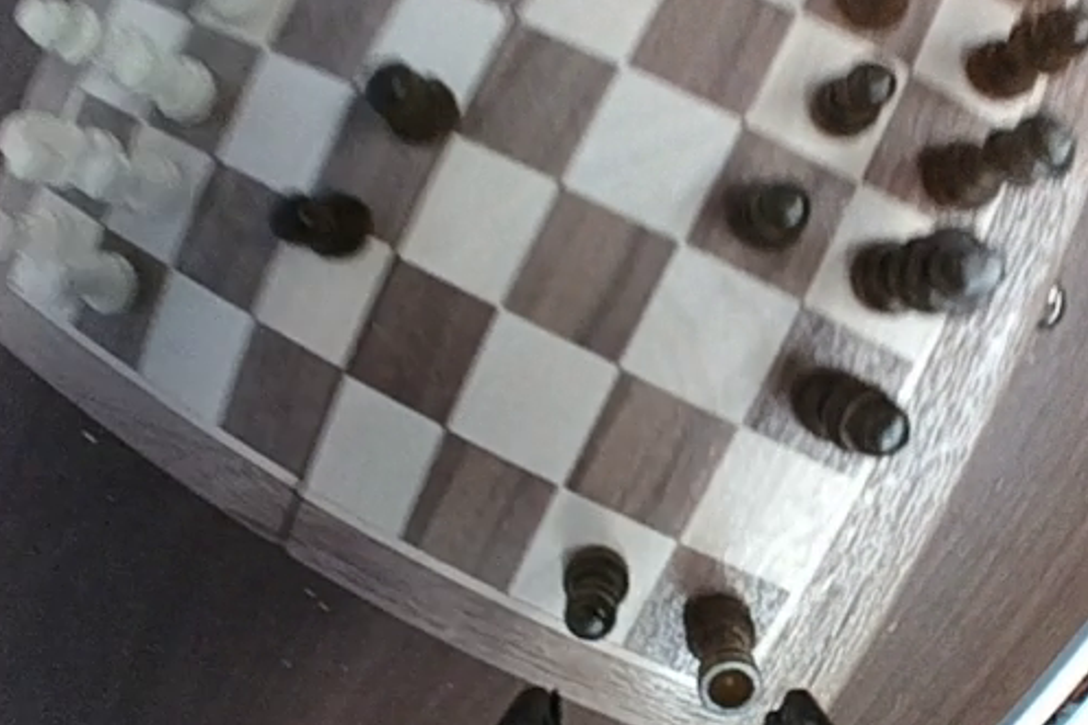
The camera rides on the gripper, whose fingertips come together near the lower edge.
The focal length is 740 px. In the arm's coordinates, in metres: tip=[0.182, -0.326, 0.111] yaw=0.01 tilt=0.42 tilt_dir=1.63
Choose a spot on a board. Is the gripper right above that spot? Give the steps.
Board: pixel (594, 266)
Going straight down, the gripper lands at: (672, 565)
Error right in the image ≈ -0.016 m
Error up in the image ≈ 0.069 m
Image right, in the arm's axes = (cos(yaw), sin(yaw)) = (cos(0.01), sin(0.01)) = (1.000, 0.010)
Image up, in the arm's axes = (-sin(yaw), cos(yaw)) = (-0.010, 1.000)
Move = error right · image right + error up · image up = -0.016 · (1.000, 0.010) + 0.069 · (-0.010, 1.000) = (-0.017, 0.069) m
New position = tip + move = (0.182, -0.326) + (-0.017, 0.069) = (0.165, -0.257) m
Distance to move = √((-0.017)² + 0.069²) = 0.071 m
Lined up (within 0.02 m)? 0.071 ≥ 0.02, so no
